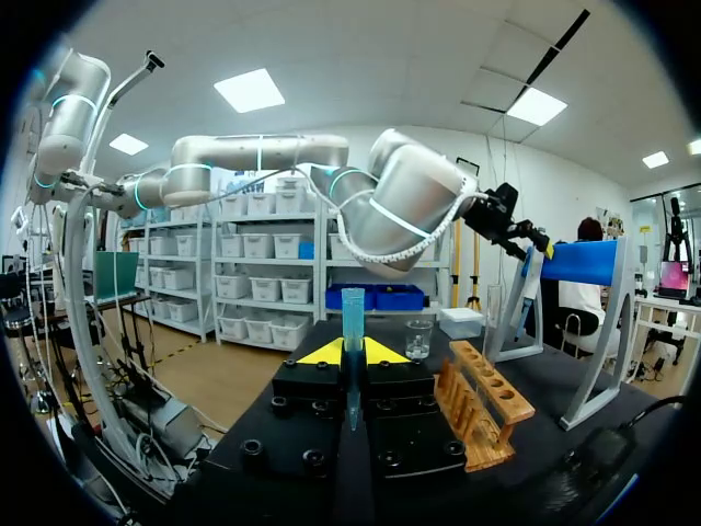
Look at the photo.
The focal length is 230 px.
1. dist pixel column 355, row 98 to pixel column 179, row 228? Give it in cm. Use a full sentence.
The 3D distance between pixel column 355, row 98 and pixel column 179, row 228 comes to 286 cm.
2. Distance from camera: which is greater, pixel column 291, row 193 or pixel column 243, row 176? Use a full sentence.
Between pixel column 291, row 193 and pixel column 243, row 176, the greater distance from the camera belongs to pixel column 243, row 176.
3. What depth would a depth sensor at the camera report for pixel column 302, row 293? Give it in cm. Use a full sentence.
In camera coordinates, pixel column 302, row 293 has a depth of 209 cm.
